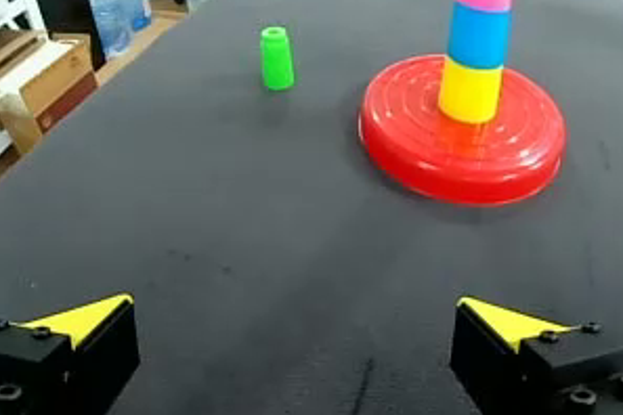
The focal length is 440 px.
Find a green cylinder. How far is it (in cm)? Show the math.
Position in the image: (275, 53)
Edges: (276, 26), (276, 89)
Apparent span = 89 − 26 = 63 px
Actual span ≈ 6.1 cm
Distance from the camera = focal length × actual span / apparent span = 440 × 6.1 / 63 = 42.6 cm
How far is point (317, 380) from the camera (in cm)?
20.5
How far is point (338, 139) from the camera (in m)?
0.363
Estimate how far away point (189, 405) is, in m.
0.194
